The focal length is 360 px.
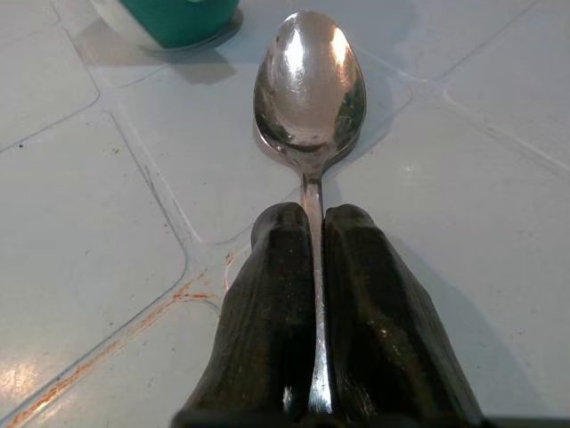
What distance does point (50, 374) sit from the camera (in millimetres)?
86

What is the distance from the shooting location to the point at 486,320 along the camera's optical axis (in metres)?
0.086

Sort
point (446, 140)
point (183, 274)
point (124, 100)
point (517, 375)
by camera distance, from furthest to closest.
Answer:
1. point (124, 100)
2. point (446, 140)
3. point (183, 274)
4. point (517, 375)

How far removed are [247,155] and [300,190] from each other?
21 mm

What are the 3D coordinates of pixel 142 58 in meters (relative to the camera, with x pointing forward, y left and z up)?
(0.170, 0.068, 0.072)

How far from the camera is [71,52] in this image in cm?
18.5

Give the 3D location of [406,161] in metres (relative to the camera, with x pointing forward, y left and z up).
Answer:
(0.116, -0.039, 0.015)

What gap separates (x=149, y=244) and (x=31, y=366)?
0.131ft

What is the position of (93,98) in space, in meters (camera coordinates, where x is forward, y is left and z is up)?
(0.155, 0.083, 0.048)

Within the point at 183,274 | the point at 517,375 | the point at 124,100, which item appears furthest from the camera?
the point at 124,100

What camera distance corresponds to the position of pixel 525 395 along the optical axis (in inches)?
2.99

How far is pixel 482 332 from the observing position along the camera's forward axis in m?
0.084

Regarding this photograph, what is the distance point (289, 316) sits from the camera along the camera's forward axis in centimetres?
6.0

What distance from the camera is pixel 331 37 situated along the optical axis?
5.00 inches

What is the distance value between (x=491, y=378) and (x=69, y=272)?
0.365 feet

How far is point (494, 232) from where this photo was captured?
0.098 meters

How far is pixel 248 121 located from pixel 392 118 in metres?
0.051

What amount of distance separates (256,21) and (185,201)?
11.0 cm

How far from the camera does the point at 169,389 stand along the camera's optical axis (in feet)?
0.262

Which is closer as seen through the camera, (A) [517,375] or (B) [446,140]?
(A) [517,375]

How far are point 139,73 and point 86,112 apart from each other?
0.030m

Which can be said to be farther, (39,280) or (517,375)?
(39,280)

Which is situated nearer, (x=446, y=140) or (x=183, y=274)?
(x=183, y=274)
